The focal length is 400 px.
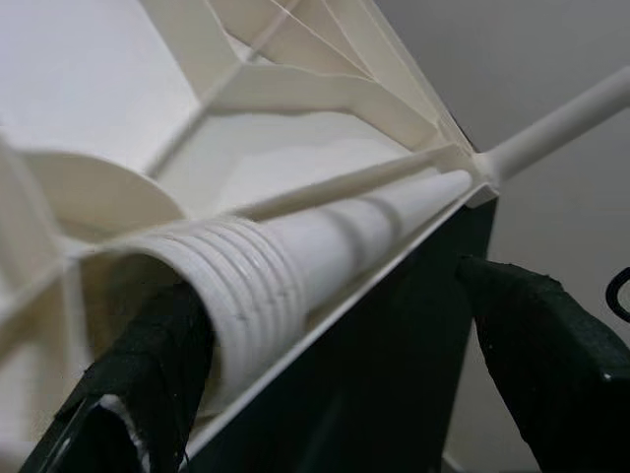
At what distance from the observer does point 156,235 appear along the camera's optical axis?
0.269 feet

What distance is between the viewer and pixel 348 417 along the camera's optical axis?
0.603 ft

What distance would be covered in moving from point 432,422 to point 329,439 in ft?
0.268

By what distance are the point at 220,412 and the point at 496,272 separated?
2.69 inches

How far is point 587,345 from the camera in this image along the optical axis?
0.061 metres

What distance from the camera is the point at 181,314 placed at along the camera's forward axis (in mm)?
71

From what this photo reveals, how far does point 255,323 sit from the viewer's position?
0.278 feet

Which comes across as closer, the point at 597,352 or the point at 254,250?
the point at 597,352

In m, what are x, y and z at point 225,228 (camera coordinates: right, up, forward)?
(-0.021, 0.002, 0.089)

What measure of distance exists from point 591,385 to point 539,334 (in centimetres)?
1.2

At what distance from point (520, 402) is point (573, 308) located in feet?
0.070

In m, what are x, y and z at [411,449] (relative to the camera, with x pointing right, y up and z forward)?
(0.048, -0.109, 0.201)

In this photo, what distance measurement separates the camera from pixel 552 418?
0.066 metres

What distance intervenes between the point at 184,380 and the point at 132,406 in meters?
0.014

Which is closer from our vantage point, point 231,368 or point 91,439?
point 91,439

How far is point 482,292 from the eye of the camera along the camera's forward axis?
0.294ft

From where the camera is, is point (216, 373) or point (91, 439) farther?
point (216, 373)

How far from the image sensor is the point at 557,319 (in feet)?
0.219

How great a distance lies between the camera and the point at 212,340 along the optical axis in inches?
3.08

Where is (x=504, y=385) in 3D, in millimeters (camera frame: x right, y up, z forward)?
(39, -31, 81)
